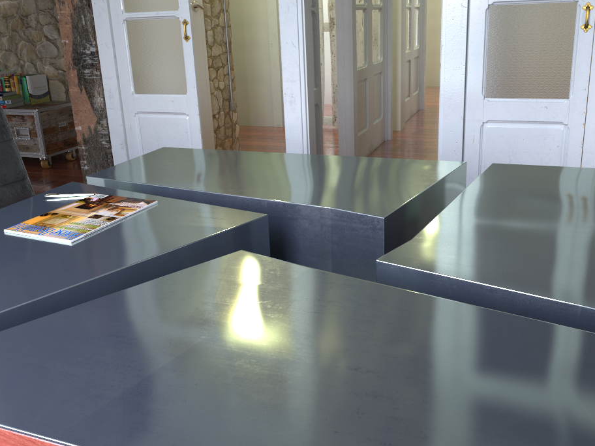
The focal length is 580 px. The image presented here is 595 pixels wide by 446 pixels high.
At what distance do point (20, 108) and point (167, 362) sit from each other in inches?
176

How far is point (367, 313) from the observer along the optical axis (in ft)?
3.15

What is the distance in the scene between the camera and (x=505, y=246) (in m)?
1.19

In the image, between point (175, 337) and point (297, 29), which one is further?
point (297, 29)

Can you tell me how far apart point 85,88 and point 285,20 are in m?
1.37

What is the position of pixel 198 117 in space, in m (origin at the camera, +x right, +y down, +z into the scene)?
(-0.56, -0.59, 3.21)

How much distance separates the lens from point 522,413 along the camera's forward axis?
71cm

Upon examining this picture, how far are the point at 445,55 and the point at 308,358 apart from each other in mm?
2111

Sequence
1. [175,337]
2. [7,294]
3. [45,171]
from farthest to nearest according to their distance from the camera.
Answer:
[45,171], [7,294], [175,337]

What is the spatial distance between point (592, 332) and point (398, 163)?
999mm

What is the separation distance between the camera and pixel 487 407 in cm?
73

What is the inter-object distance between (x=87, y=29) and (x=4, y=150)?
6.12 feet

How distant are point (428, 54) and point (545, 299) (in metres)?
8.34

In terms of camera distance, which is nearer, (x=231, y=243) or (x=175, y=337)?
(x=175, y=337)

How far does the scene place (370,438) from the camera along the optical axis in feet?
2.25

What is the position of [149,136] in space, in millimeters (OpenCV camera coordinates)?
(-871, -508, 3384)

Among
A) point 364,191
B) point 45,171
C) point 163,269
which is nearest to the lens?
point 163,269

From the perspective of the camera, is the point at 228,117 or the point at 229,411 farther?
the point at 228,117

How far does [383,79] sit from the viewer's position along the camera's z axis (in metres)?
5.01

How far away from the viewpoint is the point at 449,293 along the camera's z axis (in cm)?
109

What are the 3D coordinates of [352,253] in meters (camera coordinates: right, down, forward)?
(0.14, 0.08, 1.48)

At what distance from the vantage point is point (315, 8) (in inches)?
126

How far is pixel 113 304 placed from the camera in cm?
103
